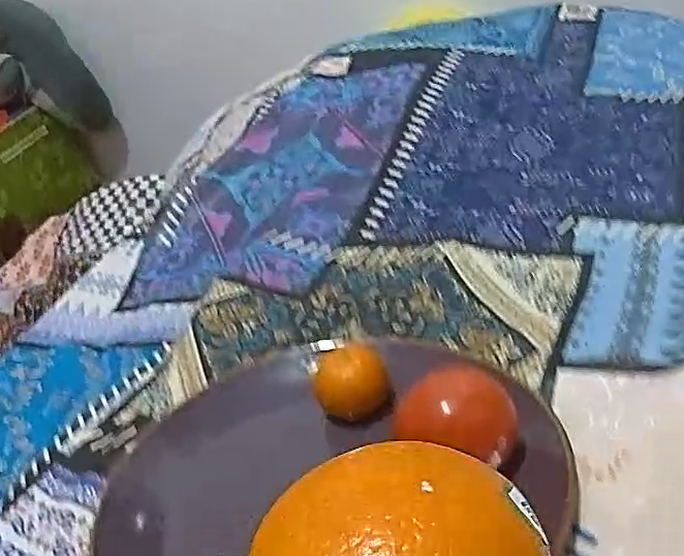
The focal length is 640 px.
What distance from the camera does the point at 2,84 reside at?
1427 mm

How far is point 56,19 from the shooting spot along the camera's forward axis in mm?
1516

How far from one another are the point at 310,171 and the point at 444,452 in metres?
0.422

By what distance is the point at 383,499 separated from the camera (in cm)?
9.2

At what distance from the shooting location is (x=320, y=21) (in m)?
1.379

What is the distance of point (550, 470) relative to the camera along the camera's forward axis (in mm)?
219

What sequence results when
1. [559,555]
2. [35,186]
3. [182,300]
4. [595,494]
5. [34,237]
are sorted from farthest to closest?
[35,186], [34,237], [182,300], [595,494], [559,555]

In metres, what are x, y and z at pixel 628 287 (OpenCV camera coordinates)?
(0.152, 0.000, 0.319)

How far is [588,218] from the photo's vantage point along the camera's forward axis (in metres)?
0.372

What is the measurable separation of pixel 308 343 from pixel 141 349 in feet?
0.422

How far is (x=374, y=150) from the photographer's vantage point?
494mm

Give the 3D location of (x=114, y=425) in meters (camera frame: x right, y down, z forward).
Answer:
(-0.128, 0.077, 0.335)

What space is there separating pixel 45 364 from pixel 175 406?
18.7cm

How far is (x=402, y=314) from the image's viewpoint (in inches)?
13.84

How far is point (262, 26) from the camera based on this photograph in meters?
1.419

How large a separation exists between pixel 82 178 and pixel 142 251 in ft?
4.229

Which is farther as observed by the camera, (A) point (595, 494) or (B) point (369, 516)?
(A) point (595, 494)

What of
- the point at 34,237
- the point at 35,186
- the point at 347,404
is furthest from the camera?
the point at 35,186

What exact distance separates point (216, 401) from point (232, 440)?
25 mm

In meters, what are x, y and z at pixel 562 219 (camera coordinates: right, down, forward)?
(0.134, -0.040, 0.379)

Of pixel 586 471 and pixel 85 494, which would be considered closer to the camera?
pixel 586 471

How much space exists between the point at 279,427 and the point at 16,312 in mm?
849

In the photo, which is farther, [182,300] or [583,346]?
[182,300]
